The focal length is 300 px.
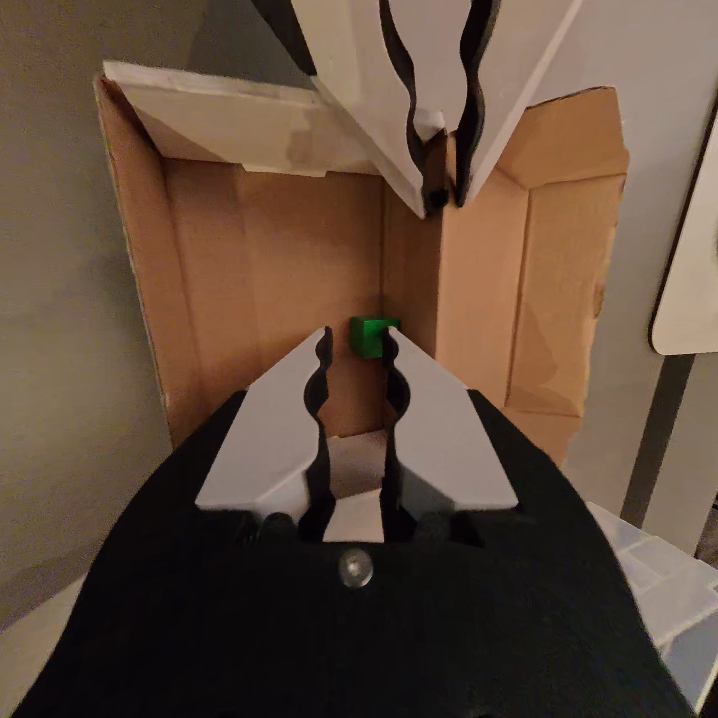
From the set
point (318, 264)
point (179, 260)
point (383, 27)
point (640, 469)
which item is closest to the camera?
point (383, 27)

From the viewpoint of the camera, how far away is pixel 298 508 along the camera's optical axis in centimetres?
7.1

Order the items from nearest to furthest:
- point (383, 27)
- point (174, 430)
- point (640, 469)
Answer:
point (383, 27) → point (174, 430) → point (640, 469)

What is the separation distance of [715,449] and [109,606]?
1.830ft

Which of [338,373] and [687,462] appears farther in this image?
[687,462]

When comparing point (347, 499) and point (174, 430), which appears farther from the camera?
point (347, 499)

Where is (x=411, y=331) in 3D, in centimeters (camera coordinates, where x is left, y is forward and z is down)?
(-2.6, 14.8, -1.3)

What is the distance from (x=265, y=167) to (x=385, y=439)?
15.3 centimetres

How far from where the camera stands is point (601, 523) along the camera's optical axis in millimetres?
268

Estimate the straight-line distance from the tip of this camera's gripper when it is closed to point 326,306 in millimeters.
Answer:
26

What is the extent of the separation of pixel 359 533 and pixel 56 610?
0.172 meters

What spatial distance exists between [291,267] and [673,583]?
1.075ft

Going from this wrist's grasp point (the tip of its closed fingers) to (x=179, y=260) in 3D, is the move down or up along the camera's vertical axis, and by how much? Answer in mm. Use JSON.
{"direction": "up", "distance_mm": 29}

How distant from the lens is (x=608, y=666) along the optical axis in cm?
4.0

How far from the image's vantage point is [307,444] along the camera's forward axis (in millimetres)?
76

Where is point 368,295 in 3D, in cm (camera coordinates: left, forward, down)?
(-0.5, 17.1, -3.6)

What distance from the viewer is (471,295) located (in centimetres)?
15.4

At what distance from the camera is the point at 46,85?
0.112m

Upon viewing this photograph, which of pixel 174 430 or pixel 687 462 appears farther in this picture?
pixel 687 462

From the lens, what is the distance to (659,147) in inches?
8.28

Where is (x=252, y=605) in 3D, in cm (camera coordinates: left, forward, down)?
(1.6, 4.5, 3.7)

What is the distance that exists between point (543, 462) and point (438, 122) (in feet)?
0.386

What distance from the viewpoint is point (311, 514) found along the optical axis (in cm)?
17.4

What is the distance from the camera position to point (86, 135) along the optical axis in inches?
4.67

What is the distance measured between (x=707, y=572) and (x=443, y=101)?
0.357 meters

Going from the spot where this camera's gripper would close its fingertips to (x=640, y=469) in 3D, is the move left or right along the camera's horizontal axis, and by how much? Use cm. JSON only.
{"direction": "right", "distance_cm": 29.3}

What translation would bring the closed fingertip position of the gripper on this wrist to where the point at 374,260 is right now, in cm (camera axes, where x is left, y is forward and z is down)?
(-0.8, 1.5, -4.0)
